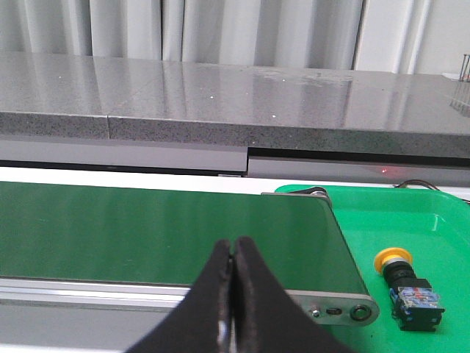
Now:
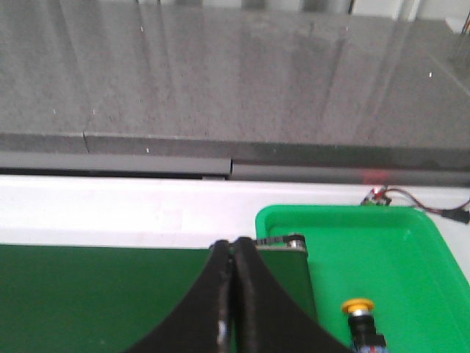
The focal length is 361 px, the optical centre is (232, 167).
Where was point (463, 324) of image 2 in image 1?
out of view
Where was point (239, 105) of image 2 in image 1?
[254, 107]
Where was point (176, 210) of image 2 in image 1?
hidden
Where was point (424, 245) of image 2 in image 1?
[457, 220]
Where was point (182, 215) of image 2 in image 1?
hidden
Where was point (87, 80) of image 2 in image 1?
[113, 91]
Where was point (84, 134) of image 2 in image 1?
[108, 116]
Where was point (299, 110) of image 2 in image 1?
[313, 112]
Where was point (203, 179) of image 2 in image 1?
[219, 175]
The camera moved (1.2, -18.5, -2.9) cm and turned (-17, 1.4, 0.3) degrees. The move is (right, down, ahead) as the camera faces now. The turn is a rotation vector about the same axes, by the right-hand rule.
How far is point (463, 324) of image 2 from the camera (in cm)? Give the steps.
Match in image 1: out of view, so can't triangulate
Depth ≈ 43.7 cm
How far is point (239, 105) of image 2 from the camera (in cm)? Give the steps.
Match in image 1: (254, 107)
Lens distortion: small
Without the rotation = (254, 107) rotated by (17, -1.4, -0.3) degrees = (246, -12)
Disparity in y = -12 - 105 = -117 px
Pixels from centre = -12 - 167 = -179 px
Depth = (focal length × move down - pixels from centre × move ahead) / disparity = (361 × (-18.5) - (-179) × (-2.9)) / (-117) = (-6678.5 - 519.1) / (-117) = -7197.6 / (-117) = 61.5 cm
